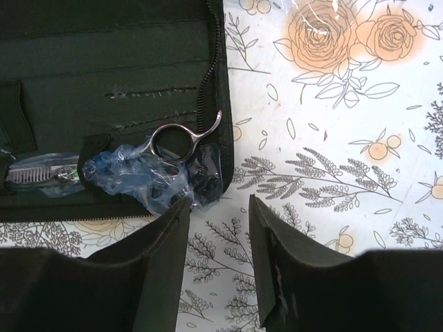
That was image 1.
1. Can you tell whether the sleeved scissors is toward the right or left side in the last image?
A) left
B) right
A
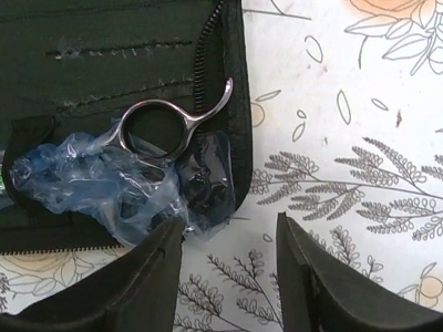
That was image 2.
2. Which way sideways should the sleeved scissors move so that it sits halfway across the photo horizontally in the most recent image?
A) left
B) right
B
